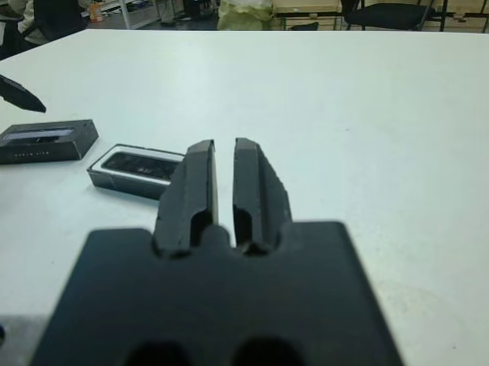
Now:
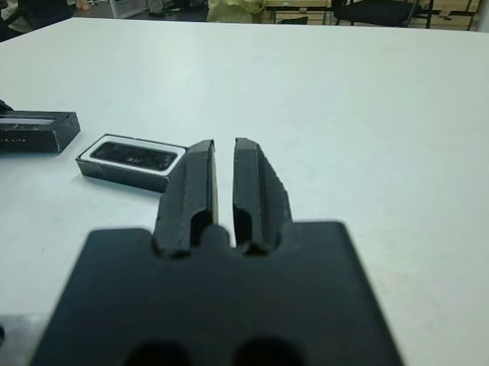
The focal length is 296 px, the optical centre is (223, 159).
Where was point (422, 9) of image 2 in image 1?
[436, 12]
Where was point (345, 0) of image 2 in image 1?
[356, 5]
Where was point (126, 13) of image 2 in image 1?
[138, 23]
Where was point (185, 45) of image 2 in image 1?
[195, 54]
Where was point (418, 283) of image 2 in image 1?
[439, 299]
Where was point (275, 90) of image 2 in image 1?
[286, 97]
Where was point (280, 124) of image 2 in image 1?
[292, 131]
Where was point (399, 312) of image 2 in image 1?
[419, 330]
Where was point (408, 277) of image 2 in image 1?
[428, 293]
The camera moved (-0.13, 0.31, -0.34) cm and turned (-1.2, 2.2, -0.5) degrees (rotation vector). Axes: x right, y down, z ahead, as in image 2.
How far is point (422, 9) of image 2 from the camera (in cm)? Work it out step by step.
Match in image 1: (436, 12)
Lens distortion: small
Without the rotation = (436, 12) rotated by (1.2, -2.2, 0.5) degrees = (423, 10)
Shift in x = 423 - 422 = 1 px, too small to triangulate
Depth by eye ≈ 208.2 cm
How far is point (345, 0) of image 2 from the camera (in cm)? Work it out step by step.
Match in image 1: (356, 5)
Lens distortion: small
Without the rotation = (356, 5) rotated by (1.2, -2.2, 0.5) degrees = (345, 1)
Shift in y = 1 - 0 = 1 px, too small to triangulate
Depth by eye ≈ 212.6 cm
